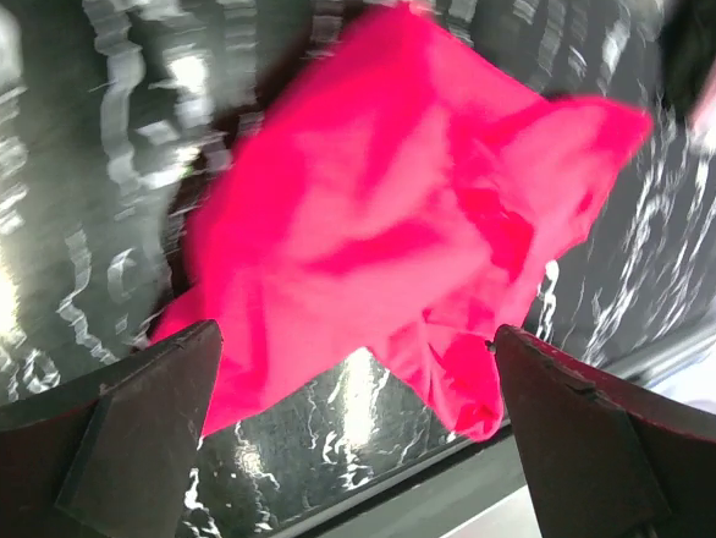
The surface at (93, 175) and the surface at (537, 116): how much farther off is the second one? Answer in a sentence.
How much farther the surface at (537, 116) is than the surface at (93, 175) from the camera: 10.7 centimeters.
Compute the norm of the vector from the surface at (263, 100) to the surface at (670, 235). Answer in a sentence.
As the crow flies, the surface at (263, 100) to the surface at (670, 235) is 48.5 centimeters.
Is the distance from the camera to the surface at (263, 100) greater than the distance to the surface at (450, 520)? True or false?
False.
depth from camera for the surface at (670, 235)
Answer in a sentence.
Looking through the camera, the surface at (670, 235) is about 51.6 centimeters away.
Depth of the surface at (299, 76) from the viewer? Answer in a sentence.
Seen from the camera, the surface at (299, 76) lies at a depth of 23.6 centimeters.
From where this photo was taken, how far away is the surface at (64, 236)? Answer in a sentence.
The depth of the surface at (64, 236) is 21.5 centimeters.
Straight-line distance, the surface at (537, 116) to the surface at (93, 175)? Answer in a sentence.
The estimated distance from the surface at (93, 175) to the surface at (537, 116) is 26.8 centimeters.
